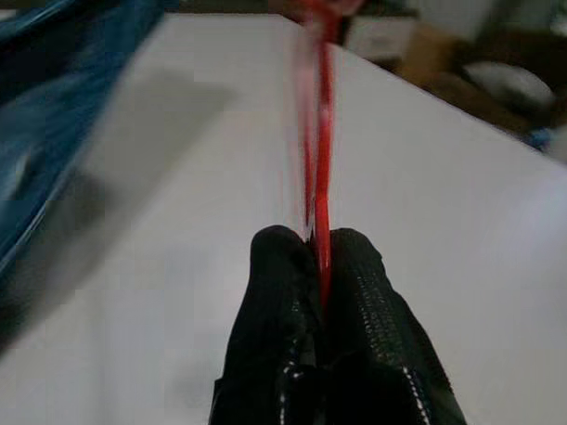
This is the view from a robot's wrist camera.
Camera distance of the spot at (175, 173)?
322 mm from the camera.
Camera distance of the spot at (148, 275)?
238 mm from the camera.
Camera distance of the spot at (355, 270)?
71 mm from the camera.
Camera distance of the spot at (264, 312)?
62 mm from the camera.
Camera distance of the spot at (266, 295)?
64 mm from the camera.
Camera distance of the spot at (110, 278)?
230 mm from the camera.
